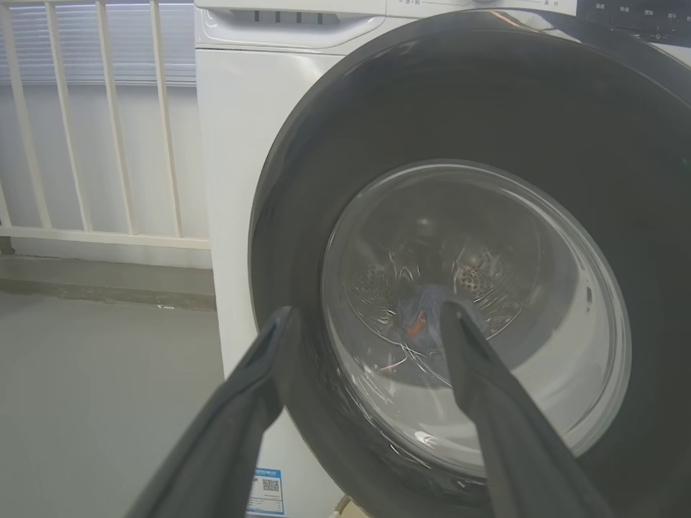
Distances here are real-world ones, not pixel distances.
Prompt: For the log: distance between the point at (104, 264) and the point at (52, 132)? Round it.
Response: Approx. 48 centimetres.

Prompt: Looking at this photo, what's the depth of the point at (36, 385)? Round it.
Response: Approx. 91 centimetres.

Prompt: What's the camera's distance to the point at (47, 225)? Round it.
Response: Approx. 125 centimetres.

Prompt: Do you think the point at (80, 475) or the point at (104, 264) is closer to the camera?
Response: The point at (80, 475).

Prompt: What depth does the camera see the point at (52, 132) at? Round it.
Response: Approx. 112 centimetres.

